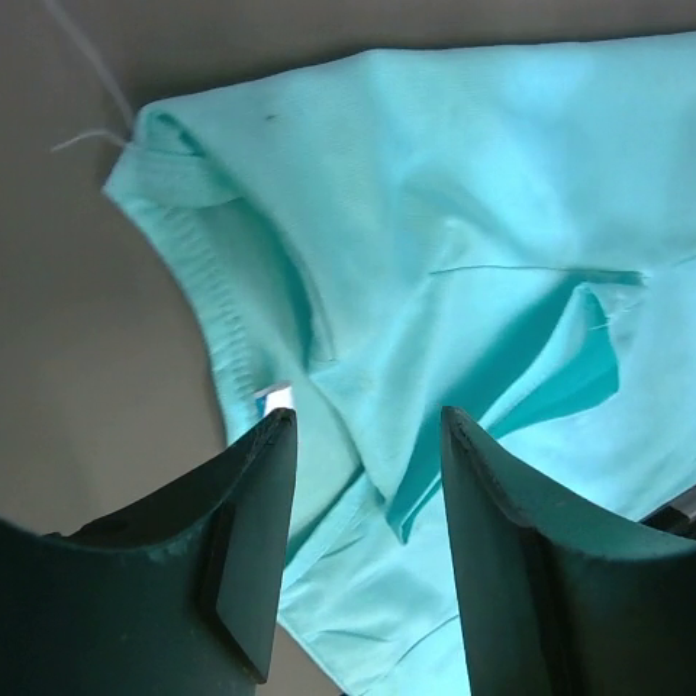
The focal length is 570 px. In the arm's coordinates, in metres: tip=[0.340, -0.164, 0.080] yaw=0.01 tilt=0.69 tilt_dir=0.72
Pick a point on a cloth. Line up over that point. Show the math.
Cloth: at (556, 242)
Spot straight below the gripper: (276, 341)
Offset right in the picture ≈ 0.131 m
Offset up in the picture ≈ 0.016 m
Picture right, in the arm's axes = (cos(yaw), sin(yaw)) = (cos(0.01), sin(0.01)) = (1.000, 0.010)
Picture up, in the arm's axes = (-sin(yaw), cos(yaw)) = (-0.010, 1.000)
Move = offset right * picture right + offset up * picture up = 0.131 * (1.000, 0.010) + 0.016 * (-0.010, 1.000) = (0.131, 0.017) m
Goal = tip + move = (0.340, -0.164) + (0.131, 0.017) = (0.471, -0.147) m
Distance to move = sqrt(0.131^2 + 0.017^2) = 0.132 m
Lined up before moving (within 0.02 m)? 0.132 >= 0.02, so no
